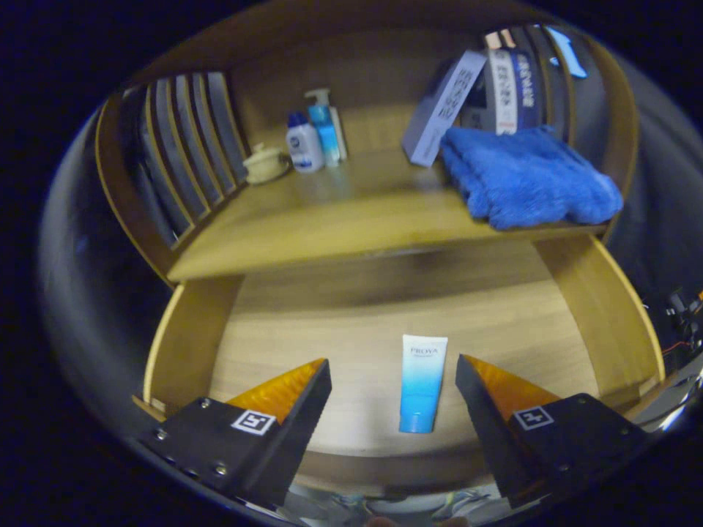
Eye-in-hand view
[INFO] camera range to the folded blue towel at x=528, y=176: 14 cm
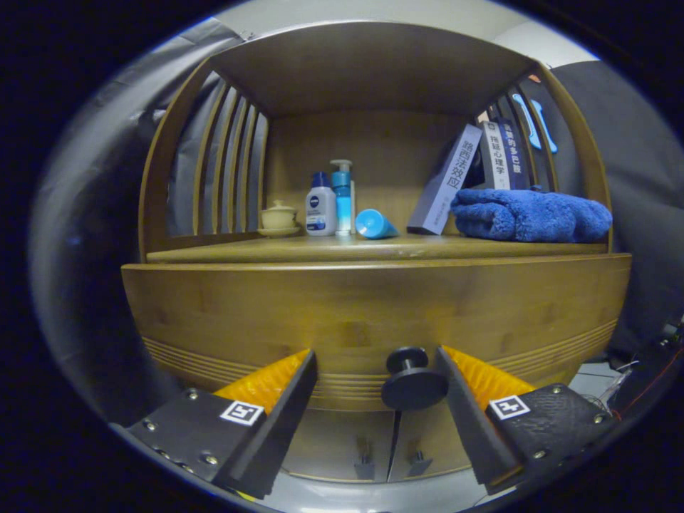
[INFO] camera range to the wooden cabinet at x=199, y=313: 15 cm
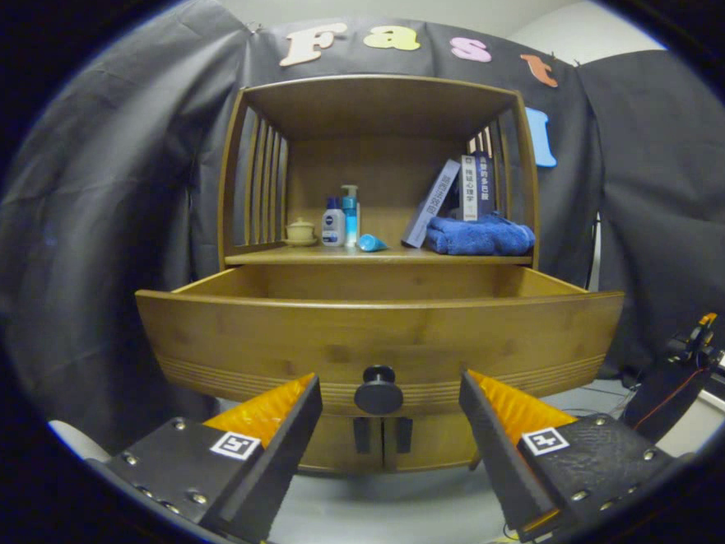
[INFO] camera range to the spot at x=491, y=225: 39 cm
